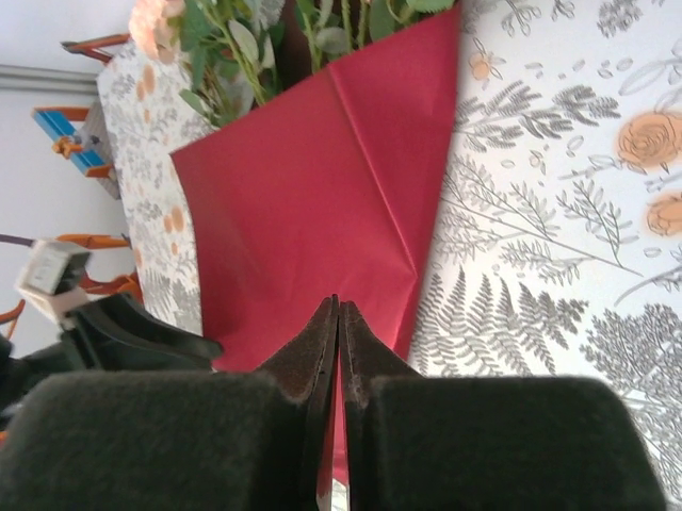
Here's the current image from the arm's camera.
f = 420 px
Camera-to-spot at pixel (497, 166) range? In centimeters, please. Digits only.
26.6

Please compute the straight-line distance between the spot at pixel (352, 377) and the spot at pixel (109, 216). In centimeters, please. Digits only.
88.2

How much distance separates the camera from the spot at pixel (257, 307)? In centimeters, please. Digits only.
41.3

